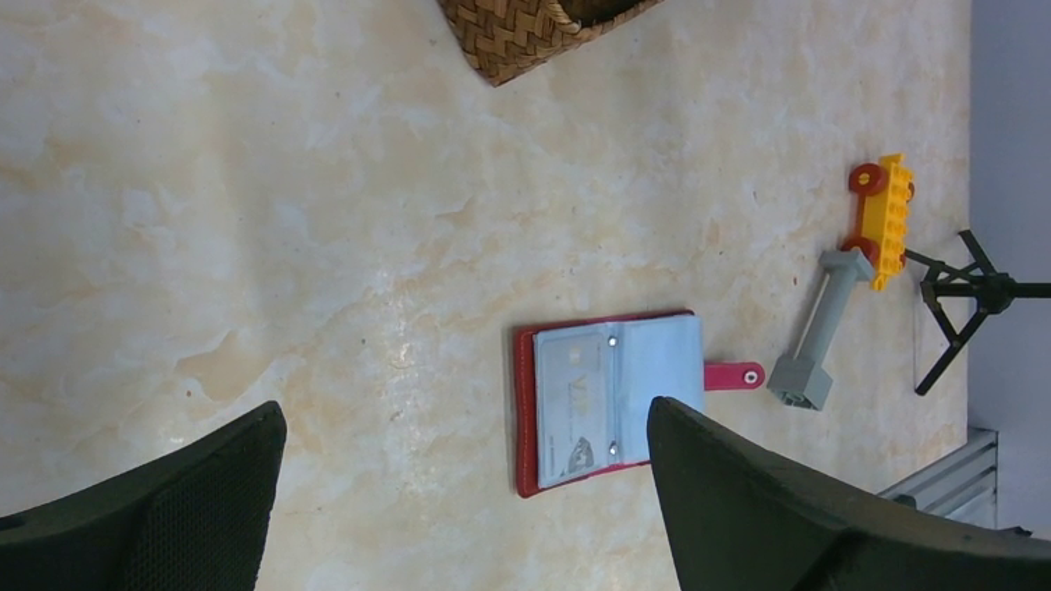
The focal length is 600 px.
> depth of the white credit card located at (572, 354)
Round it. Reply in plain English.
Maybe 15 in.
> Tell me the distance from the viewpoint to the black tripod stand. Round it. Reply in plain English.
The camera is 22 in from the black tripod stand.
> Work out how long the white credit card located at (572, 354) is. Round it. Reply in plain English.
close to 4 in
